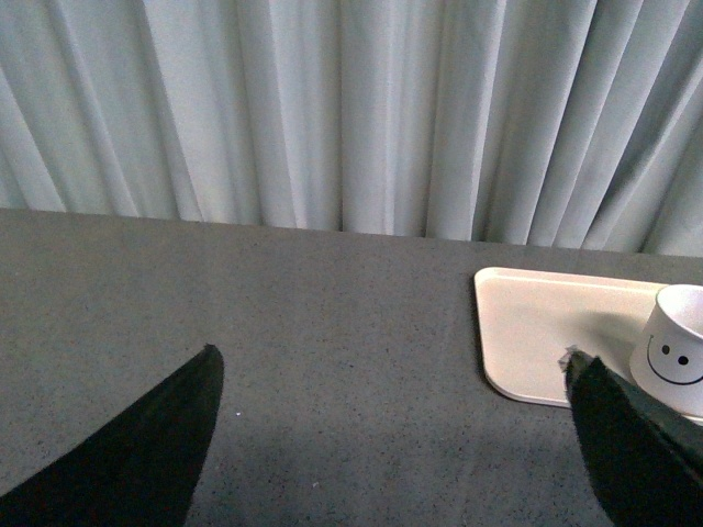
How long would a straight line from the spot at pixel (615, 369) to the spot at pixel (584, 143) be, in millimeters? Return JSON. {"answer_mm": 291}
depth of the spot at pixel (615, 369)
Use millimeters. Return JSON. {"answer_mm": 436}
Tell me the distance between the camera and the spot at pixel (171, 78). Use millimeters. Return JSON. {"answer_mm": 571}
